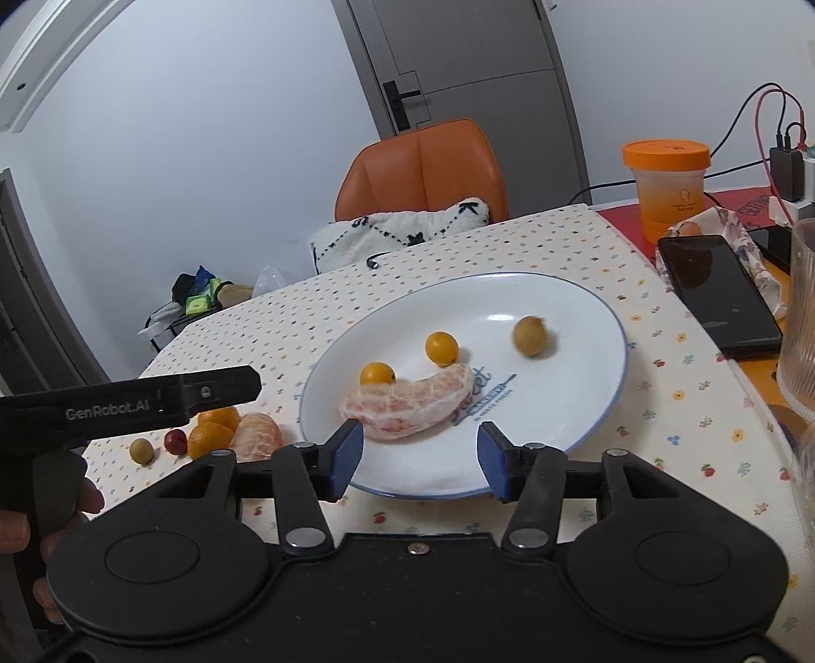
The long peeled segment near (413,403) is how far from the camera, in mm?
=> 227
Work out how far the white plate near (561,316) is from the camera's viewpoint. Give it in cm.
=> 25.4
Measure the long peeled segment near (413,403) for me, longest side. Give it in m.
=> 0.079
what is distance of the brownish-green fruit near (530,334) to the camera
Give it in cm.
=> 24.2
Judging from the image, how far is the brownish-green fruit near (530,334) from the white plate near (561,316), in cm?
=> 3.2
